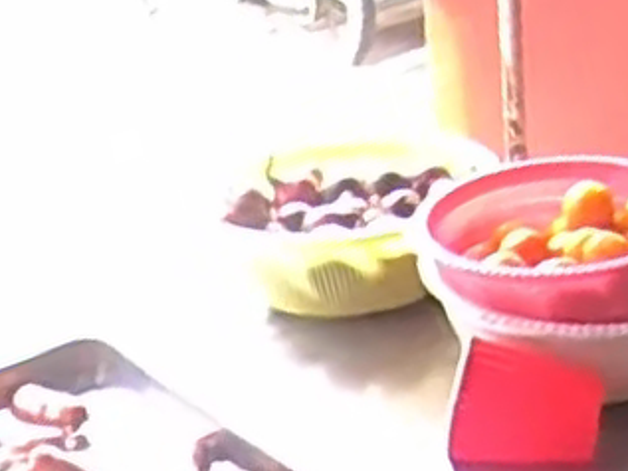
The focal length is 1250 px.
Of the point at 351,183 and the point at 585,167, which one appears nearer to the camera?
the point at 585,167

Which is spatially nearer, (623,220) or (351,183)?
(623,220)

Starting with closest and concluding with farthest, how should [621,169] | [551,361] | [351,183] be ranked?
1. [551,361]
2. [621,169]
3. [351,183]

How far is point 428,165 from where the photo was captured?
1.28 metres

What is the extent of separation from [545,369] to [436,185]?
1.168 ft

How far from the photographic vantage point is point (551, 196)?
108.2 centimetres

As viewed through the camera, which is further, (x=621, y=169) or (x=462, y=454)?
(x=621, y=169)

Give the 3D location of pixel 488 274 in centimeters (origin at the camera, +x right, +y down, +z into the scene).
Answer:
(13.8, 3.1, 99.0)

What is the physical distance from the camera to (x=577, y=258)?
37.75 inches

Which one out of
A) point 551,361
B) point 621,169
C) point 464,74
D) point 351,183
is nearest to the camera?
point 551,361

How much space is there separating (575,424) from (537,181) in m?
0.25

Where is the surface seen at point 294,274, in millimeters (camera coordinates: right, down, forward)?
(-17, 35, 1149)

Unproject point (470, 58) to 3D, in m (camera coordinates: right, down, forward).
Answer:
(0.254, -0.288, 2.020)

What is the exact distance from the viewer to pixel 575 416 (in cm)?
92.5

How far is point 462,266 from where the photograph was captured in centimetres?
100.5

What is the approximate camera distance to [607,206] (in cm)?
105.4

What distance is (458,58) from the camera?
204.3cm

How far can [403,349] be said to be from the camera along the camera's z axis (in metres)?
1.16

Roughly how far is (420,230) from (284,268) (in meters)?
0.17

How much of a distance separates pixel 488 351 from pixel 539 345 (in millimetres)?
55

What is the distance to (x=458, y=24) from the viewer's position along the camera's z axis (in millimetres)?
2017

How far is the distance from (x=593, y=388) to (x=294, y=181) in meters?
0.45

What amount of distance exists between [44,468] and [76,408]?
0.10 meters
